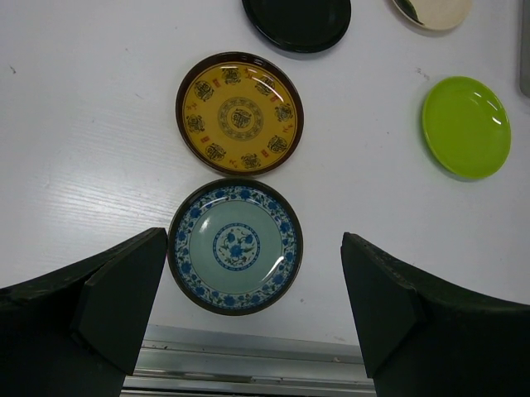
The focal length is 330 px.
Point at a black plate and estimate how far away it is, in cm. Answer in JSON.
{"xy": [298, 21], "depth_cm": 42.2}
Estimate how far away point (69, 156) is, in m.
0.341
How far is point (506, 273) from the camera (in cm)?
45.8
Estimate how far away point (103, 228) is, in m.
0.341
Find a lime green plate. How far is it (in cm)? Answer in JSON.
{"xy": [465, 126], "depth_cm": 47.1}
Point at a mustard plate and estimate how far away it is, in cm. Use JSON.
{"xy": [239, 114], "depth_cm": 38.9}
